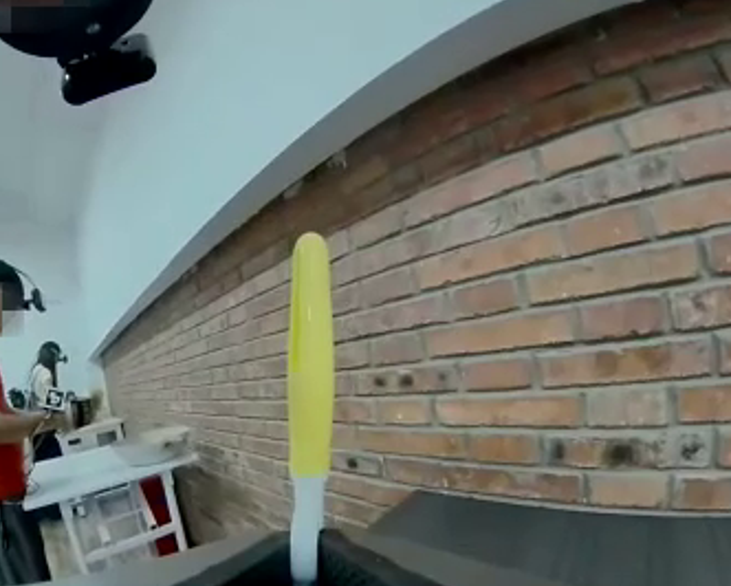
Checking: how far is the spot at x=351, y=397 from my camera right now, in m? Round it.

0.67 metres.

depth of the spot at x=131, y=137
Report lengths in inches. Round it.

53 inches.

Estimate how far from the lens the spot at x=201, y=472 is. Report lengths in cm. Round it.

117 centimetres.

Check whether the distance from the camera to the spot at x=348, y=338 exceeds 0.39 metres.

Yes.

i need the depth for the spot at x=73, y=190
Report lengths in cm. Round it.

256 centimetres.

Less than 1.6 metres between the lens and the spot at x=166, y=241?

Yes.

